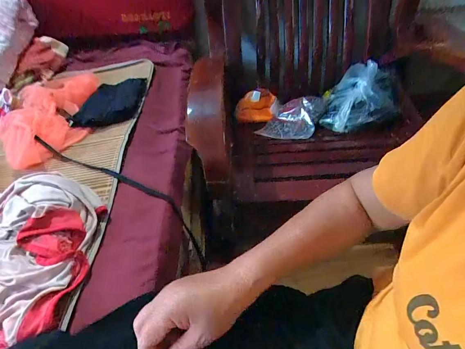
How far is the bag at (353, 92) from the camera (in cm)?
82.2
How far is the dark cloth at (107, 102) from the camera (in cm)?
72.7
